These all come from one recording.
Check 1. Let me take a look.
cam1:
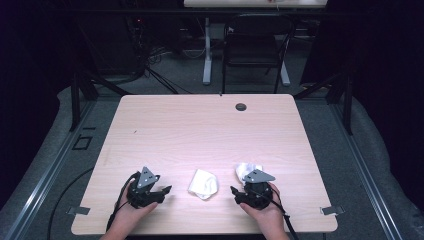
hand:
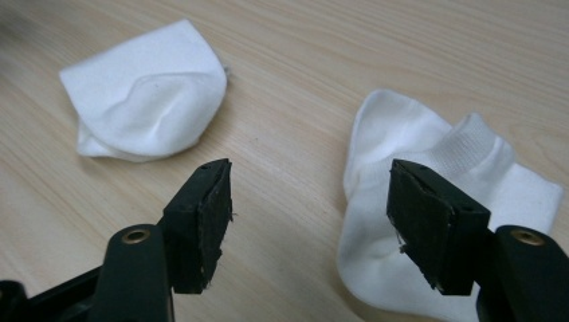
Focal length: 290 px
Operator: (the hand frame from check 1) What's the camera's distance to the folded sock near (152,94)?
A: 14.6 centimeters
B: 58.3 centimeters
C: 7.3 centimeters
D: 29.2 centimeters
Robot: A
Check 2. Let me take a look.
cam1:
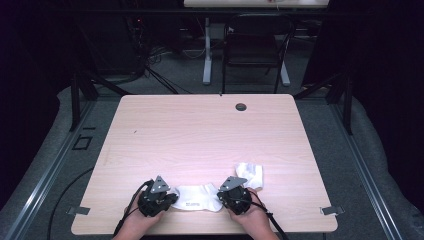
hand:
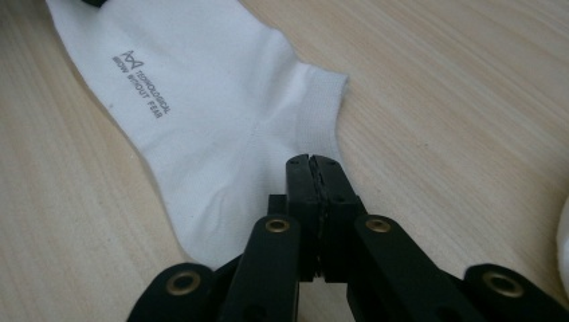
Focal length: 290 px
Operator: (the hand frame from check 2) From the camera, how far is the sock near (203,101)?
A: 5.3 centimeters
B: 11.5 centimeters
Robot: B
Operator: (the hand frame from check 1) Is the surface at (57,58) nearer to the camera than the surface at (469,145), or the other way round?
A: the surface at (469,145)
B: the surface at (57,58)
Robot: A
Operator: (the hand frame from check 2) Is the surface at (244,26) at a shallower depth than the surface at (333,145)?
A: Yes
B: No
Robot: B
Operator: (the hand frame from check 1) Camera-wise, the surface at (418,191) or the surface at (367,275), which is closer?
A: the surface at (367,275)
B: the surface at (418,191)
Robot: B
